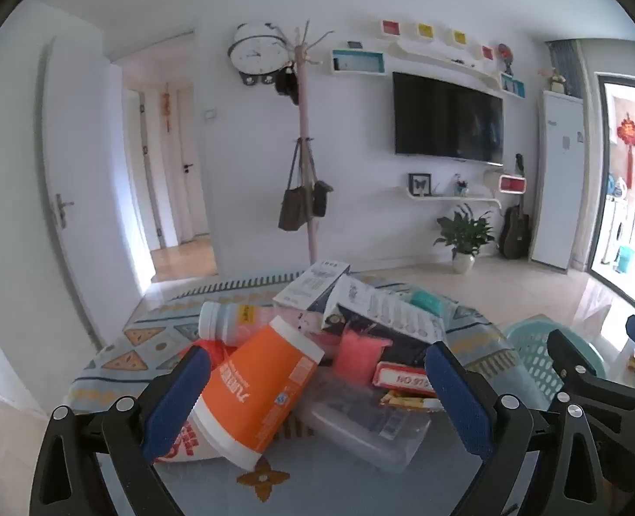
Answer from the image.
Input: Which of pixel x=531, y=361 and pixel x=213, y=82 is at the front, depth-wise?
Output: pixel x=531, y=361
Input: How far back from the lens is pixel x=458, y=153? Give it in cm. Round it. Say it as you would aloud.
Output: one hundred seventy-three centimetres
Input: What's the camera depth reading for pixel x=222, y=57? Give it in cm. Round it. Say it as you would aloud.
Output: one hundred thirty-three centimetres
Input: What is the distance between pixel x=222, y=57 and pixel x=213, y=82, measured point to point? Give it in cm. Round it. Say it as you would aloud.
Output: nineteen centimetres
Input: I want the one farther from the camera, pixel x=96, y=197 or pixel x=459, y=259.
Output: pixel x=459, y=259
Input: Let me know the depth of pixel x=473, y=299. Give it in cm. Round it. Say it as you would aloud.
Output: one hundred fifty-nine centimetres
